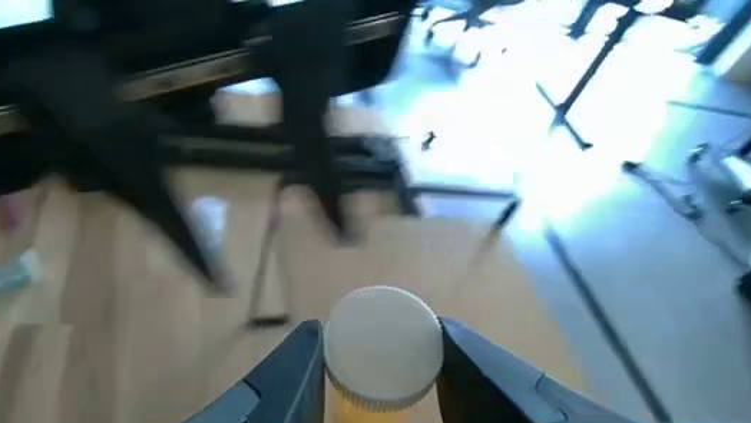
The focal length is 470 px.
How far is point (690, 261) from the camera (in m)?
2.255
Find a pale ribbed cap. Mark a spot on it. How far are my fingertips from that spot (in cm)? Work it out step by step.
Where the fingertips would meet: at (384, 337), depth ~ 10.9 cm
Pale ribbed cap: at (381, 329), depth ~ 9.5 cm
Ahead = object depth - fingertip depth = 9.5 - 10.9 = -1.4 cm
Right of the fingertips ~ -0.2 cm
Down from the fingertips ~ -0.4 cm
Distance = sqrt(ahead**2 + right**2 + down**2) = sqrt((-1.4)**2 + (-0.2)**2 + (-0.4)**2) = 1.5 cm
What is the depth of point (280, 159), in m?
0.586
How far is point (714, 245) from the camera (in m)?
2.399
